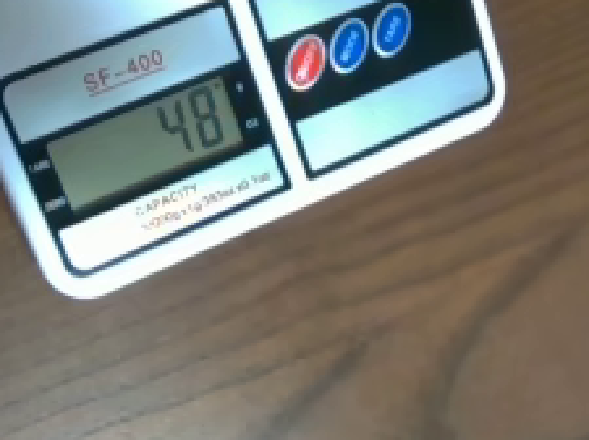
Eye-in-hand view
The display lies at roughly 23.0 cm from the camera.
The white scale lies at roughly 23.1 cm from the camera.
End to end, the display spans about 5.1 cm.
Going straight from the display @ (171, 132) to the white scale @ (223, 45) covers 2.8 cm.
